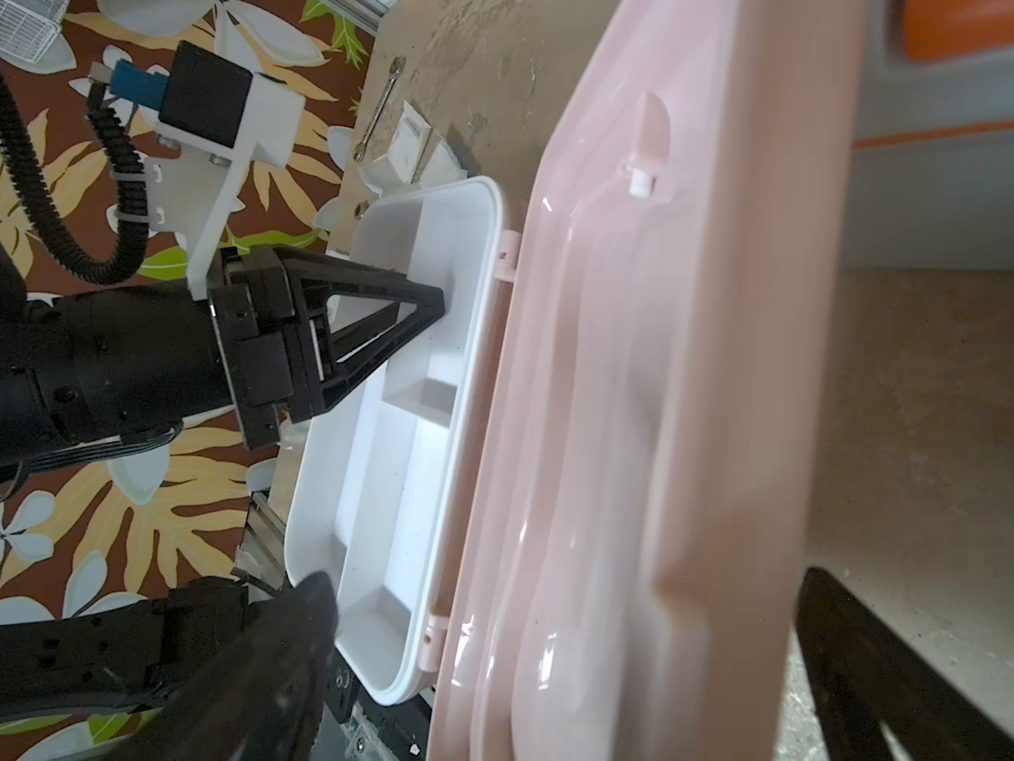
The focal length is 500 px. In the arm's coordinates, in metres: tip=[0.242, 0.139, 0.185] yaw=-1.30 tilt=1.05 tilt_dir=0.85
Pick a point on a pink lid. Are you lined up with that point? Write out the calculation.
Pink lid: at (646, 666)
Going straight down, the gripper lands at: (846, 552)
Error right in the image ≈ 0.027 m (measured in the arm's xy plane; from this camera angle, the point appears left of the landing spot)
Error up in the image ≈ -0.004 m
Image right, in the arm's axes = (cos(yaw), sin(yaw)) = (cos(-1.30), sin(-1.30)) = (0.267, -0.964)
Image up, in the arm's axes = (-sin(yaw), cos(yaw)) = (0.964, 0.267)
Move = error right * image right + error up * image up = 0.027 * (0.267, -0.964) + (-0.004) * (0.964, 0.267) = (0.003, -0.027) m
Goal = tip + move = (0.242, 0.139) + (0.003, -0.027) = (0.245, 0.112) m
Distance to move = sqrt(0.003^2 + (-0.027)^2) = 0.027 m
Lined up (within 0.02 m)? 0.027 >= 0.02, so no
